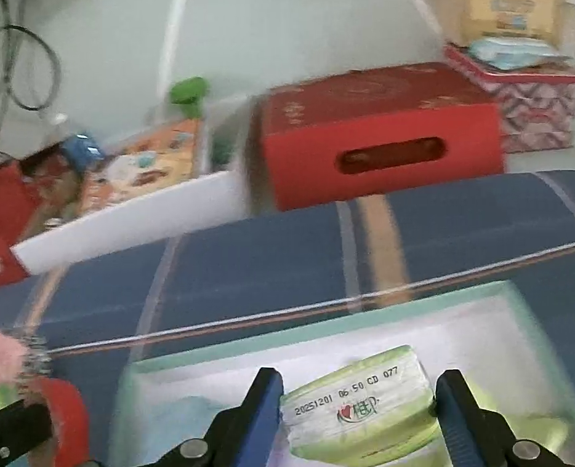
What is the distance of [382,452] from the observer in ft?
0.328

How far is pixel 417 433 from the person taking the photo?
0.100 meters

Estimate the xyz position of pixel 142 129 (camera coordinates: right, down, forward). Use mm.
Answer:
(-308, -220, 736)

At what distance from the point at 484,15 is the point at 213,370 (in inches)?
25.28

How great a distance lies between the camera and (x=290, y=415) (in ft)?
0.354

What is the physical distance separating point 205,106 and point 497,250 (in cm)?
59.7

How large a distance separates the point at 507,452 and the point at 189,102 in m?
0.702

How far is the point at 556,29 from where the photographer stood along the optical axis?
18.95 inches

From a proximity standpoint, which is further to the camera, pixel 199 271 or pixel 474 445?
pixel 199 271

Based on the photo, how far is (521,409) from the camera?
0.183 m

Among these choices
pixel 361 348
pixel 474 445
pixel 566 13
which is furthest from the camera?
pixel 566 13

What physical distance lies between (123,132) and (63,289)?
1.358 feet

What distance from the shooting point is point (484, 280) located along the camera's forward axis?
0.272 meters

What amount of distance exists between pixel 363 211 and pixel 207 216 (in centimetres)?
20.4

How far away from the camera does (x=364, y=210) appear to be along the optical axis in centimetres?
38.9

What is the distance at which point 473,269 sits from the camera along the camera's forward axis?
286 millimetres

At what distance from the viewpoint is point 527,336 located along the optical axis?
0.206m

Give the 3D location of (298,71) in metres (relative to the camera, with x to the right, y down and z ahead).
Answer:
(0.010, -0.308, 0.673)

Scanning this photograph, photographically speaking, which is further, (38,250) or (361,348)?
(38,250)

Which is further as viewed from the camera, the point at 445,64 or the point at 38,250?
the point at 445,64

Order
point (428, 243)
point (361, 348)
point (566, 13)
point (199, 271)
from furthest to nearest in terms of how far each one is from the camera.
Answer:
point (566, 13), point (199, 271), point (428, 243), point (361, 348)

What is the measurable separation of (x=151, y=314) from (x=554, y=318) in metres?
0.355

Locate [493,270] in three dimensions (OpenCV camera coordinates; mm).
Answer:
(168, 28, 278)
